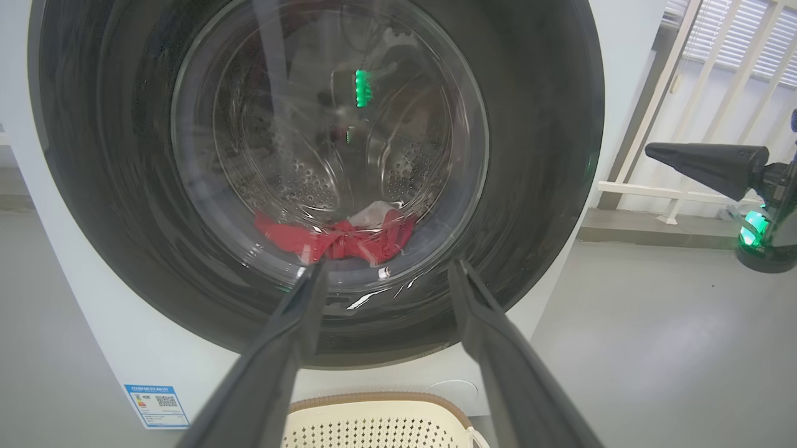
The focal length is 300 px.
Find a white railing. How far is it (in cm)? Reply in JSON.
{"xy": [687, 191], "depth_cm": 151.4}
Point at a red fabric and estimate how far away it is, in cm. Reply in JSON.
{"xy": [375, 246], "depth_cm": 40.7}
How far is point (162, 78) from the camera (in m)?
0.247
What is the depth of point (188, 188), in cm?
30.8
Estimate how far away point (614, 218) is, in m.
1.544
